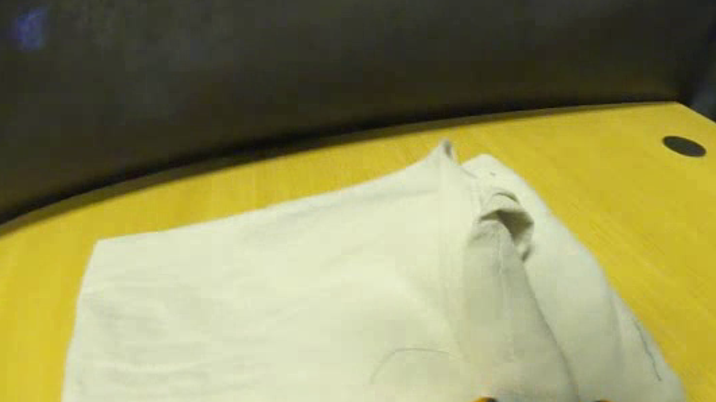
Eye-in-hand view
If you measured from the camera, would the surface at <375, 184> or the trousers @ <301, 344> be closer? trousers @ <301, 344>
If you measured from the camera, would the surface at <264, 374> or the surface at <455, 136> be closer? surface at <264, 374>
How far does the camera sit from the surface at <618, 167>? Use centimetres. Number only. 31.6
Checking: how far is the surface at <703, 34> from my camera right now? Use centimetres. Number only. 35.4
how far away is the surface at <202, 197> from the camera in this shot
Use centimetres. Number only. 35.2
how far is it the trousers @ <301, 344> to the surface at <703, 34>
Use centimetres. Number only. 53.9
